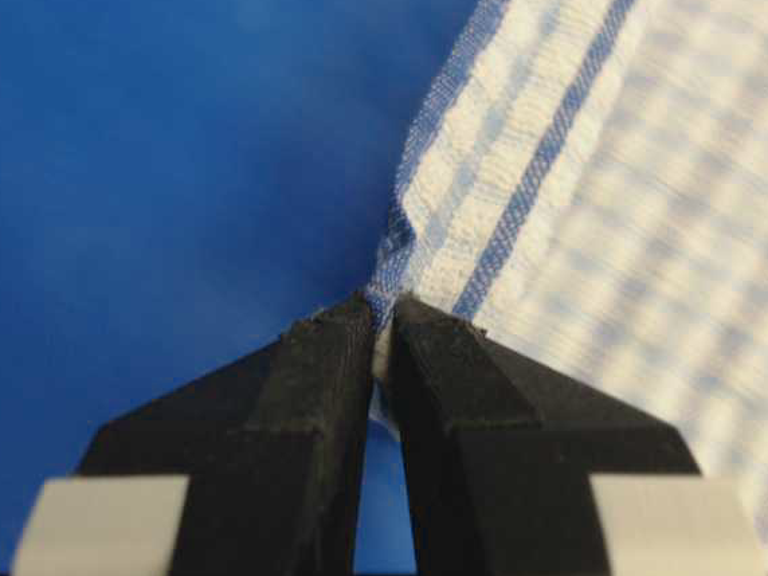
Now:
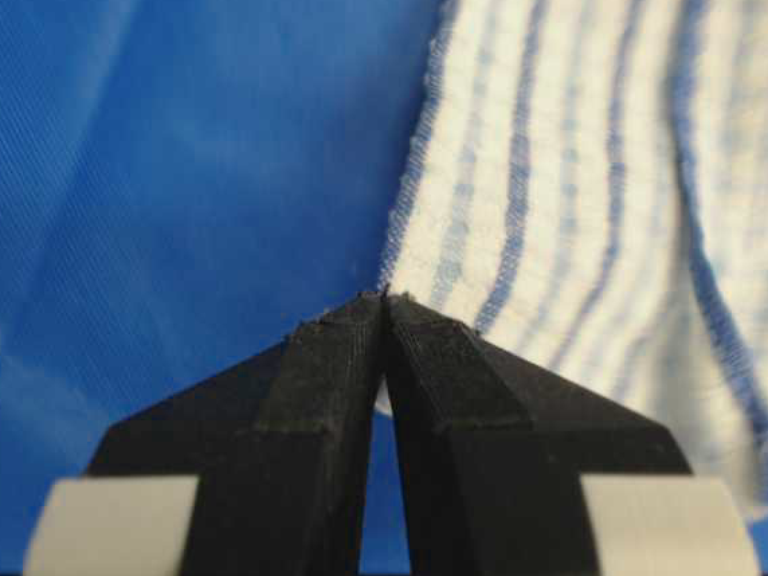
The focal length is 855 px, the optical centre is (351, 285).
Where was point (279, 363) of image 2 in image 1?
on the gripper
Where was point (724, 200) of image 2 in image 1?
out of view
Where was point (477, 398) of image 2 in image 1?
on the gripper
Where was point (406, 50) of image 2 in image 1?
out of view
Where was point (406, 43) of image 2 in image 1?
out of view
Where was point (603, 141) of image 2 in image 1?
out of view
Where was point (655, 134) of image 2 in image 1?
out of view
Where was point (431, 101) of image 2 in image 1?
out of view
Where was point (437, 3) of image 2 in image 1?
out of view
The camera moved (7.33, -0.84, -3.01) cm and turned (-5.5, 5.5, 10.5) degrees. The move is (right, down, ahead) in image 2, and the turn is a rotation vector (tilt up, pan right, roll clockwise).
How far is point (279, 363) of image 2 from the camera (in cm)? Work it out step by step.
Same point in image 1: it moves with the camera, so can't triangulate
Estimated depth ≈ 10.5 cm
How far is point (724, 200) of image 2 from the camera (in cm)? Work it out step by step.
Same point in image 1: out of view, so can't triangulate
Estimated depth ≈ 24.5 cm
